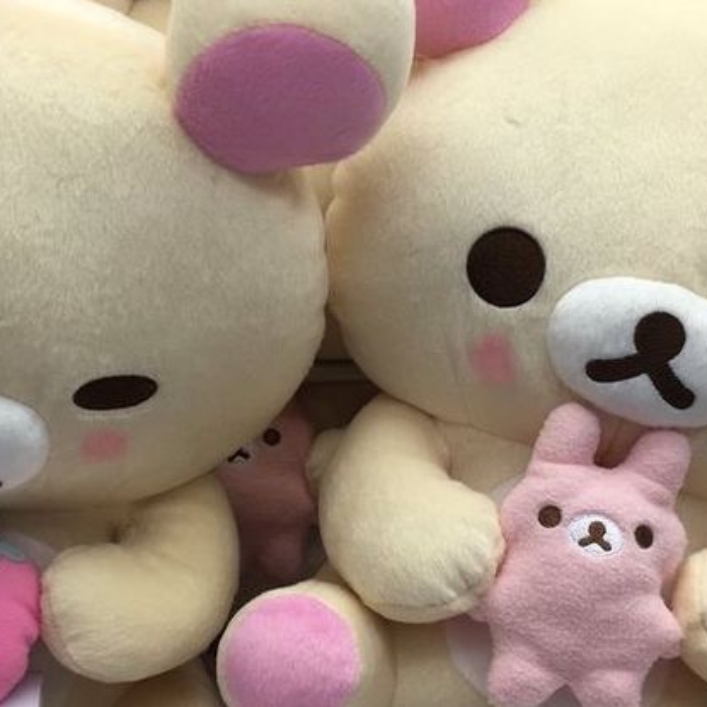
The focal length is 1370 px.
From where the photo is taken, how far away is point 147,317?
0.69 metres

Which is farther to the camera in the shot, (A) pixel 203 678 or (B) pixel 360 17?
(A) pixel 203 678

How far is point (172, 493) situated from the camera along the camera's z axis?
0.83 metres

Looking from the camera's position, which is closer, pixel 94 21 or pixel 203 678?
pixel 94 21

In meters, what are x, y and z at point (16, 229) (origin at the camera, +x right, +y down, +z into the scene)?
(-0.16, -0.06, 0.66)

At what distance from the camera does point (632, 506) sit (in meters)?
0.73

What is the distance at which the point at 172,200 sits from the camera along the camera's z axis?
2.23 ft

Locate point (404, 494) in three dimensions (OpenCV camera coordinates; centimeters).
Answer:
(3, 8, 76)

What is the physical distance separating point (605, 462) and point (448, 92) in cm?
23

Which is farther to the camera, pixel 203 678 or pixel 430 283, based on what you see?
pixel 203 678

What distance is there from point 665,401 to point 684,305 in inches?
2.1

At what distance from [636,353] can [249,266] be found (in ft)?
0.67

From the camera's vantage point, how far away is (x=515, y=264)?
0.74 metres

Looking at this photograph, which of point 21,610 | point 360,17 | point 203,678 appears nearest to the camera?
point 360,17

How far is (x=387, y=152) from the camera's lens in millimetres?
789

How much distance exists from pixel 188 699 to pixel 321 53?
44 centimetres

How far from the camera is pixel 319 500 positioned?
90cm

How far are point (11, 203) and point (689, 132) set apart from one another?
356 millimetres

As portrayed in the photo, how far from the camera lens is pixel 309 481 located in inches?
36.8

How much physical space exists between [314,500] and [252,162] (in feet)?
1.05

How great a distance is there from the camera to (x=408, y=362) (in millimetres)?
801

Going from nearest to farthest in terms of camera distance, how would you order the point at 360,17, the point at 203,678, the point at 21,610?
the point at 360,17, the point at 21,610, the point at 203,678

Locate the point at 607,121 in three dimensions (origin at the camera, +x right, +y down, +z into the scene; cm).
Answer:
(14, -13, 74)
